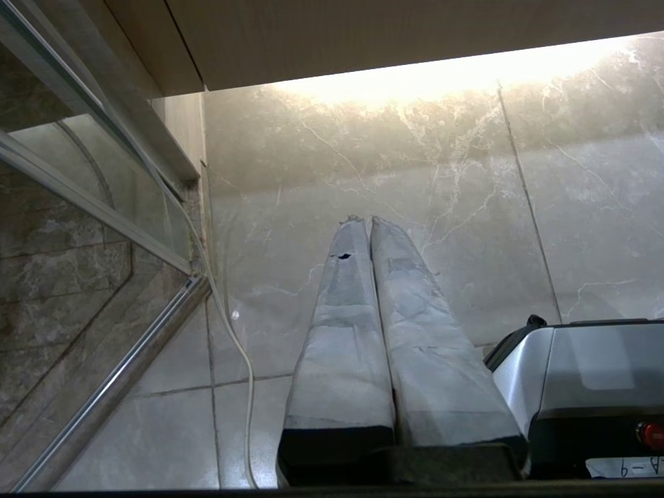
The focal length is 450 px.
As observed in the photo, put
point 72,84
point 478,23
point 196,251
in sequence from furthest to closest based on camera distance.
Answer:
1. point 196,251
2. point 478,23
3. point 72,84

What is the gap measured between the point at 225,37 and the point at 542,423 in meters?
0.535

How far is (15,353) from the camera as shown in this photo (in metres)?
0.652

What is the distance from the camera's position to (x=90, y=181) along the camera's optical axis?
16.12 inches

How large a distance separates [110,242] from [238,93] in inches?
13.23

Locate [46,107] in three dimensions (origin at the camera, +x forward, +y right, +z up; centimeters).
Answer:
(35.8, -23.2, 11.4)

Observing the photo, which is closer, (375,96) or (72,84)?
(72,84)

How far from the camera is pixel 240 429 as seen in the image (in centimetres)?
65.4

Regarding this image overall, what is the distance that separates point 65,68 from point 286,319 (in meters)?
0.442

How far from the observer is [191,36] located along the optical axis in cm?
48.7

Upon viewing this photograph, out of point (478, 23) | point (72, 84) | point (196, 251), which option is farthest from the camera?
point (196, 251)

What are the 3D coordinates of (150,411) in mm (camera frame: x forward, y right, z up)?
(652, -270, -240)

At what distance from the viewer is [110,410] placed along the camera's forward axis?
2.116ft

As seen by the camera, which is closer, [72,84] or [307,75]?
[72,84]

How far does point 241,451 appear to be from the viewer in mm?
646

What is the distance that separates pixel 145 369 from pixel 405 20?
59.4 cm

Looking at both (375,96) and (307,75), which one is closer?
(307,75)

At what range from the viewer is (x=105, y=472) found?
0.613 m

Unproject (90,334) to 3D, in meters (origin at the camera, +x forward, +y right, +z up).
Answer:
(0.659, -0.362, -0.127)

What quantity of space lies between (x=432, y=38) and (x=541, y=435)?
0.473 meters

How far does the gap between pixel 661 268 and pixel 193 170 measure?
0.774 meters

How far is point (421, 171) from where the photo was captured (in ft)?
2.533

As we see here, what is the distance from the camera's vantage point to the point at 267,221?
2.427 ft
